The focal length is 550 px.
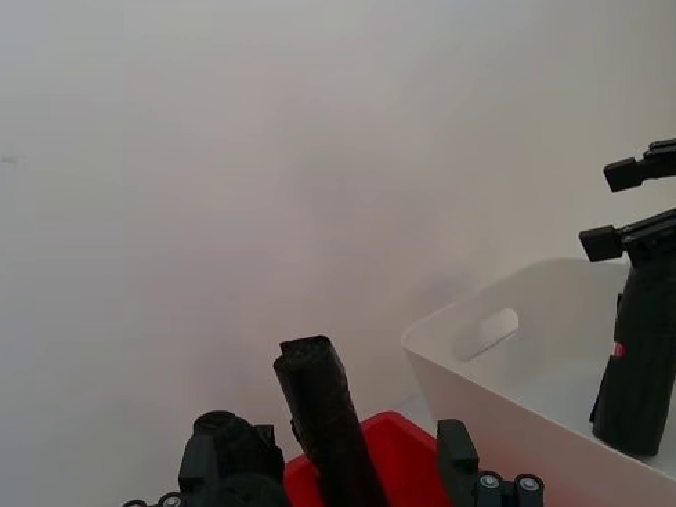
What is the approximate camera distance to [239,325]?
18.58 inches

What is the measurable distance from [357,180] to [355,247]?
0.064 m

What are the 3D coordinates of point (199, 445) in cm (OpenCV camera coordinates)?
(-4.3, 6.0, 16.6)

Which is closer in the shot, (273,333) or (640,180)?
(640,180)

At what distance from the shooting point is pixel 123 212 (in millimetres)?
415

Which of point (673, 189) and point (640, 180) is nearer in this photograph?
point (640, 180)

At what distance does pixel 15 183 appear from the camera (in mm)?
375

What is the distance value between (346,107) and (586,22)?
13.76 inches

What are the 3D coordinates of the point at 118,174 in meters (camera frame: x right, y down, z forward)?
(-0.169, -0.061, 0.411)

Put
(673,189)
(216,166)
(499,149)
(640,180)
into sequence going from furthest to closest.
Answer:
(673,189)
(499,149)
(216,166)
(640,180)

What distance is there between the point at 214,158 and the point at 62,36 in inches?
5.53

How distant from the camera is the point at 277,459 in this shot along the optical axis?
0.338 m

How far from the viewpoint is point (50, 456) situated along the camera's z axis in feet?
1.307

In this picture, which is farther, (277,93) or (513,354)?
(513,354)

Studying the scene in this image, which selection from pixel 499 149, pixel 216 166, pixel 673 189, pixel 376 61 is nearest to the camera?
pixel 216 166

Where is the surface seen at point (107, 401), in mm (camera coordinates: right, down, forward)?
(-183, 117, 418)

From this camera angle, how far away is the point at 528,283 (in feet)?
1.718

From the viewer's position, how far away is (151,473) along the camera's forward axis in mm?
440

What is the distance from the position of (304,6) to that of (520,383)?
39.7 cm

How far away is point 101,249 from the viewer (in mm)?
408

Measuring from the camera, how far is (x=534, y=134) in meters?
0.636

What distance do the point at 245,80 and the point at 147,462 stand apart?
1.079ft

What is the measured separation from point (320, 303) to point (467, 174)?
0.217 m
